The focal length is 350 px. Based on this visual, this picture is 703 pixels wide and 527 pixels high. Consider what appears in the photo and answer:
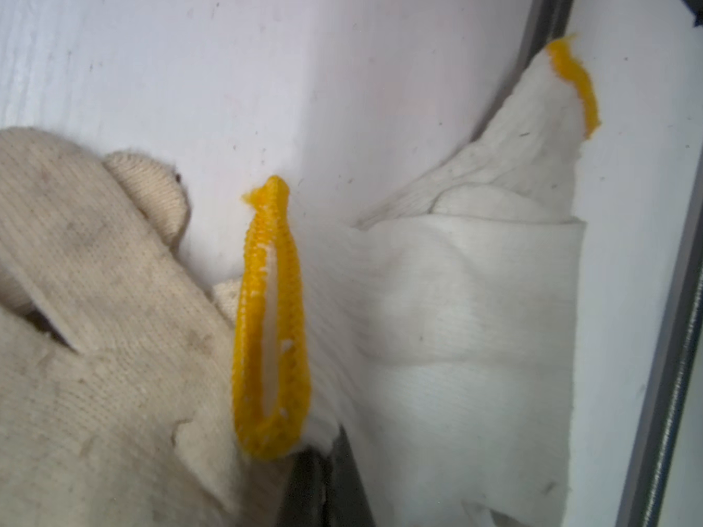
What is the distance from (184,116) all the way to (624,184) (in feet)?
0.814

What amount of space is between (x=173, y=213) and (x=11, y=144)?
1.66 inches

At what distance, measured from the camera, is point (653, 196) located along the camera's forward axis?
9.53 inches

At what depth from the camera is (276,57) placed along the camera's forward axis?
11.9 cm

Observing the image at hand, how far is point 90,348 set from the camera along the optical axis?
0.285 ft

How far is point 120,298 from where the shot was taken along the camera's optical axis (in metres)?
0.091

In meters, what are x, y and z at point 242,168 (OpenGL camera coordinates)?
(-0.038, 0.031, -0.118)

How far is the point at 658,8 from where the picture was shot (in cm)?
22.7

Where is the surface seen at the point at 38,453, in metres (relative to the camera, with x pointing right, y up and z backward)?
(-0.076, -0.043, -0.081)

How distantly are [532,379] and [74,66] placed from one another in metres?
0.188

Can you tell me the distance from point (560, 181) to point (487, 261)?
0.175ft

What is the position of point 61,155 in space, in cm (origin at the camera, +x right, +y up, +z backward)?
(-7.9, 2.7, -8.7)

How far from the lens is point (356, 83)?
135 millimetres

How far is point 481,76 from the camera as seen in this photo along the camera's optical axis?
163 millimetres

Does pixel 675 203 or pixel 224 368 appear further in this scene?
pixel 675 203

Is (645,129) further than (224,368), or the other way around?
(645,129)

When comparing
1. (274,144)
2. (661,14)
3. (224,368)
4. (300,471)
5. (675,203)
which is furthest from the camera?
(675,203)

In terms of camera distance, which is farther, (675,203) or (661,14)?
(675,203)

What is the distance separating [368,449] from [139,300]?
0.088m

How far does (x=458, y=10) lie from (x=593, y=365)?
0.664 ft

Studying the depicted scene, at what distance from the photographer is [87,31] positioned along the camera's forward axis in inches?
3.66

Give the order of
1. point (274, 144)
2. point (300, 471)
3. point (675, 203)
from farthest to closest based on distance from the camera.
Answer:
point (675, 203)
point (274, 144)
point (300, 471)

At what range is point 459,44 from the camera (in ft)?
0.512
